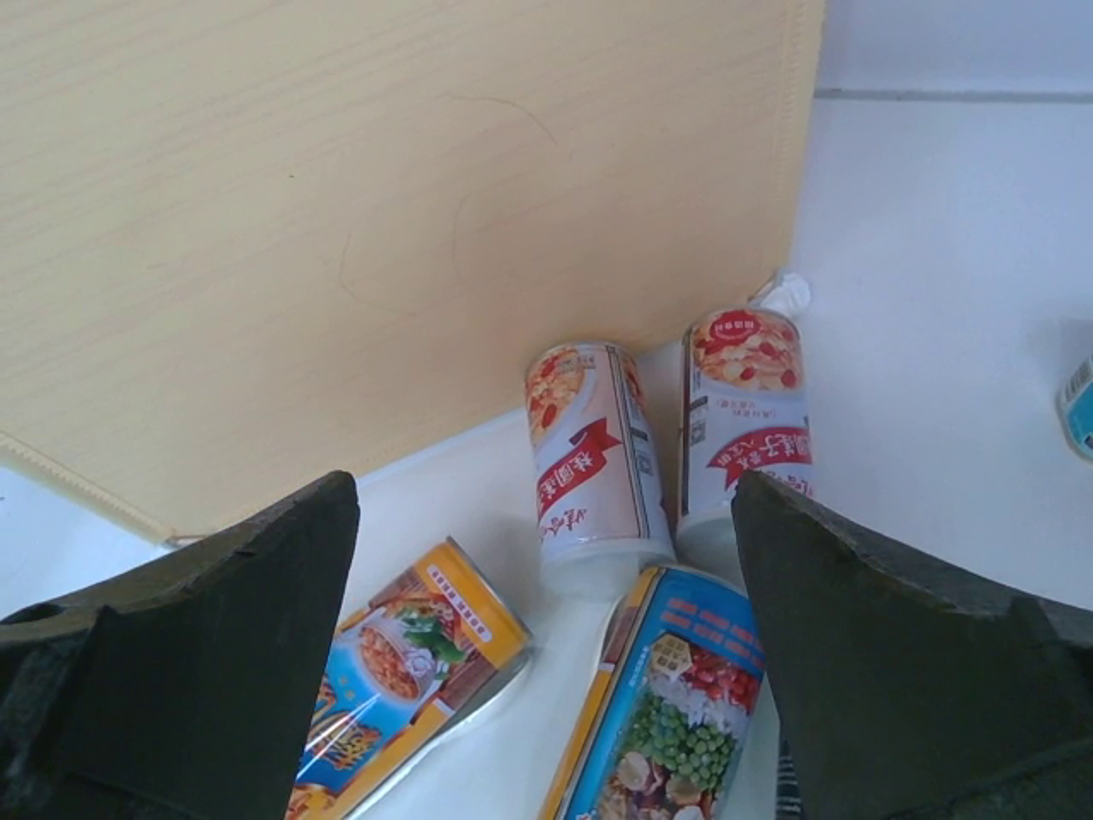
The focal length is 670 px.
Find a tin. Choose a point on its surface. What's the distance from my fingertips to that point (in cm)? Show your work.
Where the fingertips would meet: at (543, 485), depth ≈ 14.9 cm
Tin: at (654, 747), depth ≈ 24.9 cm
Forward = object depth - fingertip depth = 24.9 - 14.9 = 10.0 cm
Right of the fingertips ≈ 4.1 cm
Down from the fingertips ≈ 11.0 cm
Straight-line distance = √(forward² + right² + down²) = √(10.0² + 4.1² + 11.0²) = 15.4 cm
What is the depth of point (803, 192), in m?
0.480
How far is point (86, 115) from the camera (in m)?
0.203
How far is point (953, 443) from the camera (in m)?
0.357
